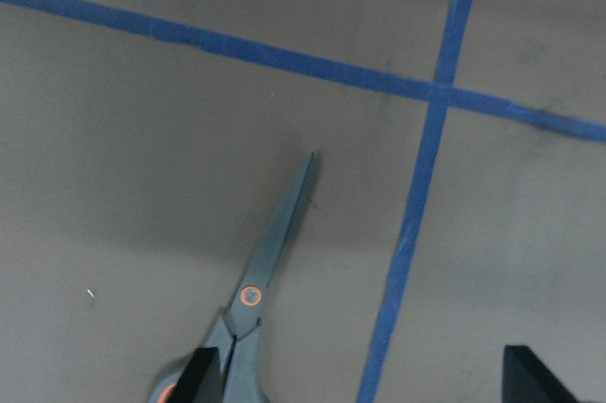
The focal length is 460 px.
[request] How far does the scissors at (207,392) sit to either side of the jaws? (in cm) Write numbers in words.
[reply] four centimetres left
